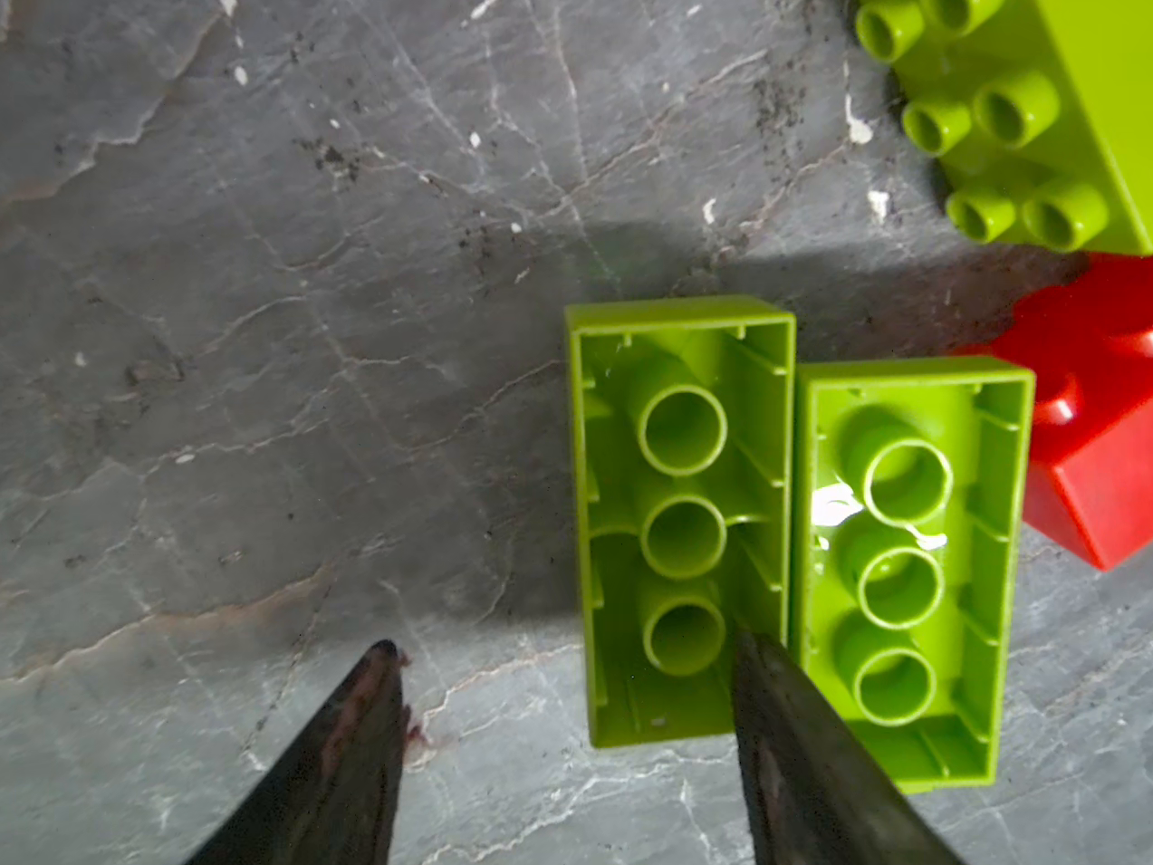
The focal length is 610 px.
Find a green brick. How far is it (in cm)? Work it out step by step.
Pixel: (911, 441)
Endpoints: (793, 570), (1013, 575)
Size in pixels = sqrt((1013 - 793)^2 + (575 - 570)^2) = 220 px
True size: about 3.3 cm
Distance from the camera = focal length * true size / size in pixels = 610 * 3.3 / 220 = 9.2 cm
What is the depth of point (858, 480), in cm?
9.1
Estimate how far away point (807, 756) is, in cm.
7.1
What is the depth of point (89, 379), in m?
0.102
